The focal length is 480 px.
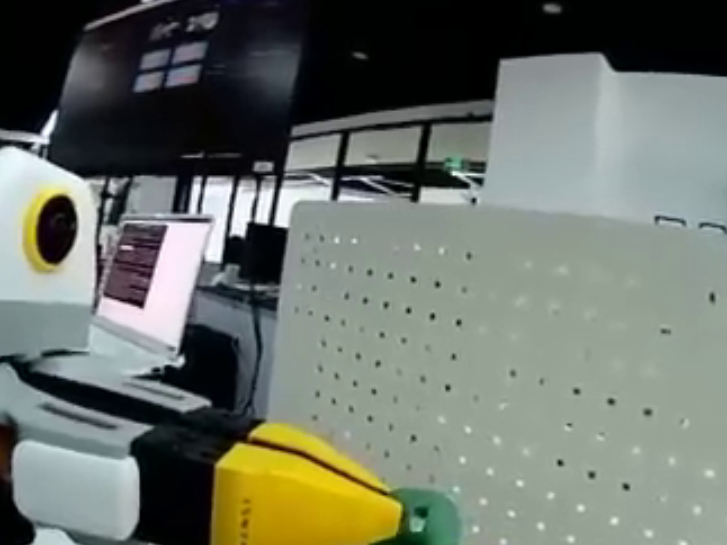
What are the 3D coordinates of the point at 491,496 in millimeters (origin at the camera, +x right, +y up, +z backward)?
(94, -166, -318)

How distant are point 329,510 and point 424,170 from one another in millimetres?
4189

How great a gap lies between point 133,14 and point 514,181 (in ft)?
8.105

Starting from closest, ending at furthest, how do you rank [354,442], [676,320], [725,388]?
[725,388] < [676,320] < [354,442]

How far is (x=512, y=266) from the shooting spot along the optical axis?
328mm

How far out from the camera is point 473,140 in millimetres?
3809

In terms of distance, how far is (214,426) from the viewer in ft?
0.401

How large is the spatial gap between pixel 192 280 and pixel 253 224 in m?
2.291

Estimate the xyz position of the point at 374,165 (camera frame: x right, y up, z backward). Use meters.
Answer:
(0.102, 1.061, -4.645)

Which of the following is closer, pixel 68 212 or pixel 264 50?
pixel 68 212

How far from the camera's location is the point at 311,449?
0.126 metres

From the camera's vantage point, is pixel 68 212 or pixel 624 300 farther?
pixel 624 300

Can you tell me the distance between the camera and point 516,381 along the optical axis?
0.315 m

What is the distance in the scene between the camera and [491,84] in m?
3.396

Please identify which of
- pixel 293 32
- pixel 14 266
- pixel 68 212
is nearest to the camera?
pixel 14 266

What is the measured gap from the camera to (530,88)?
2804 millimetres

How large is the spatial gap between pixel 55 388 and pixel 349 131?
500.6 cm

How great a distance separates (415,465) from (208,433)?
29.3 centimetres

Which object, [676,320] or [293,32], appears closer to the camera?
[676,320]

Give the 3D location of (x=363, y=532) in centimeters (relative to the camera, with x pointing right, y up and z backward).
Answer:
(-0.1, -6.3, -10.4)

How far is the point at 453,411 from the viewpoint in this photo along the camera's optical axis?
1.153 feet

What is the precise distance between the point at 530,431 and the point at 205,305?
2785 mm

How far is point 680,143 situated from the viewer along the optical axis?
226.7cm
